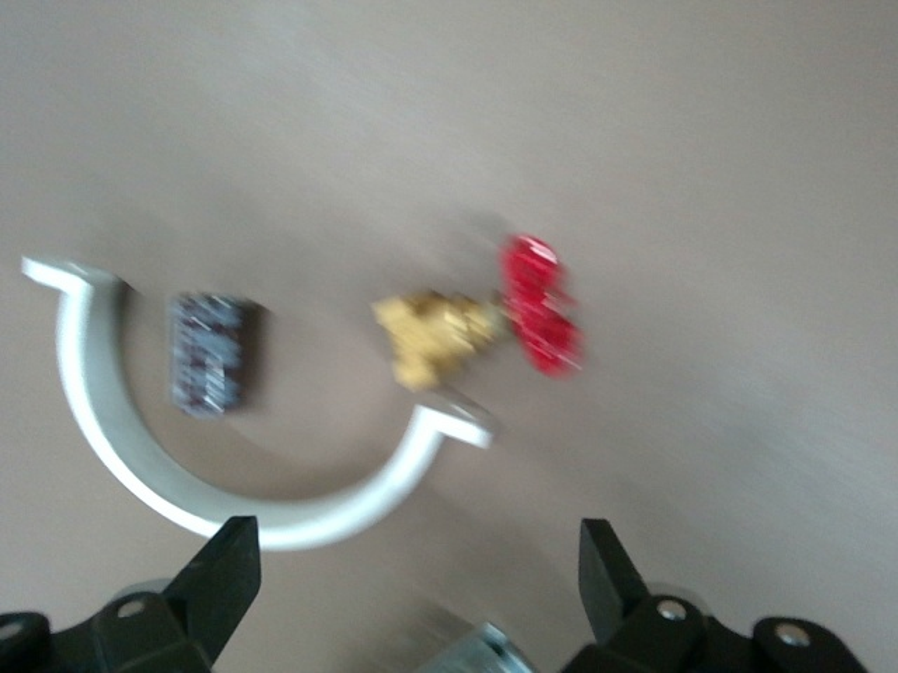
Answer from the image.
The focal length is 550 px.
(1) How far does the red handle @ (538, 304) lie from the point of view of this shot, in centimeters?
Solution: 18.8 centimeters.
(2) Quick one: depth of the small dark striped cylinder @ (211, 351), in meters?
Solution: 0.219 meters.
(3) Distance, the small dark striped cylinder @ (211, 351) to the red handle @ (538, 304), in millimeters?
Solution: 132 millimeters.
